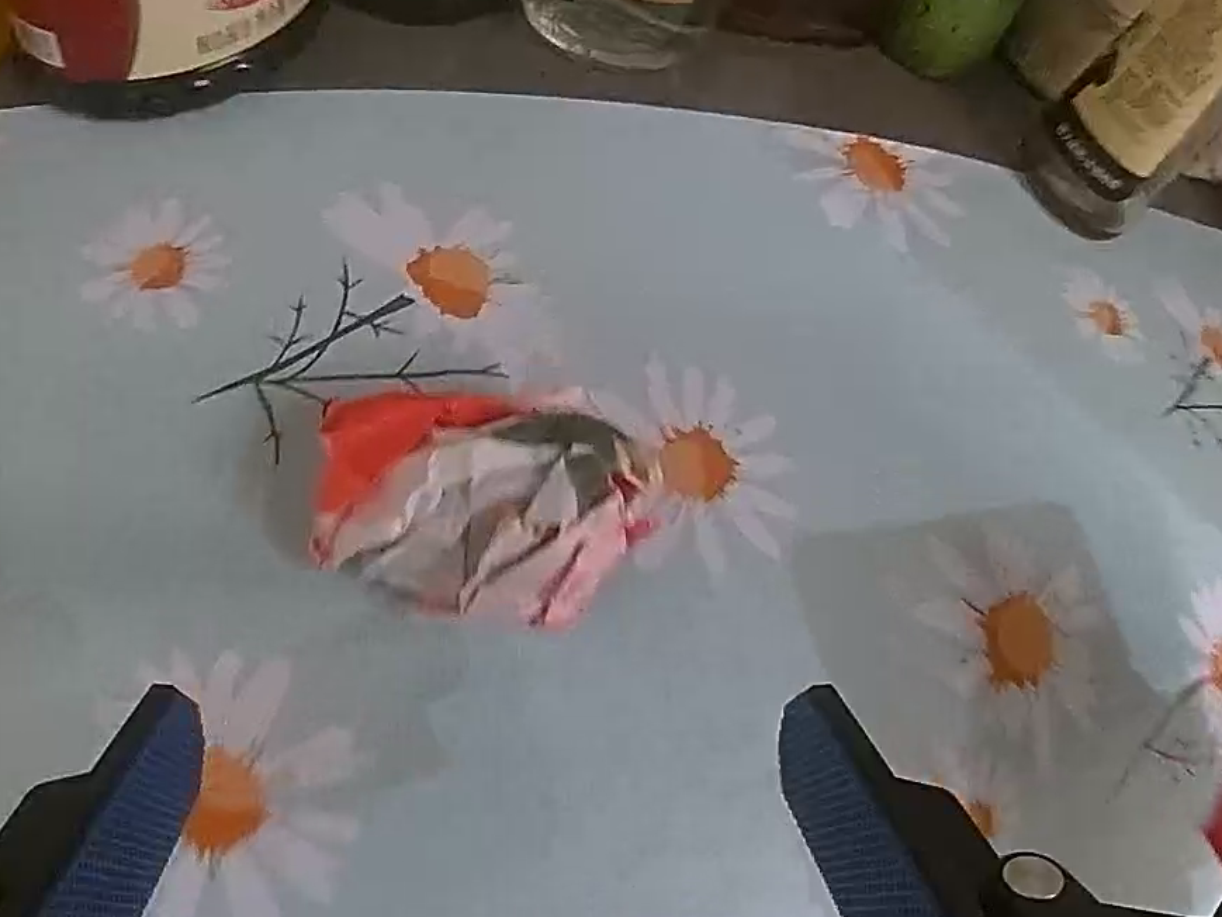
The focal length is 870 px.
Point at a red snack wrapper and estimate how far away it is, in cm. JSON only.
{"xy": [474, 505], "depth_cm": 15.5}
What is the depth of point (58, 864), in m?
0.070
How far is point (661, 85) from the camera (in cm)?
25.3
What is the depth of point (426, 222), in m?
0.221
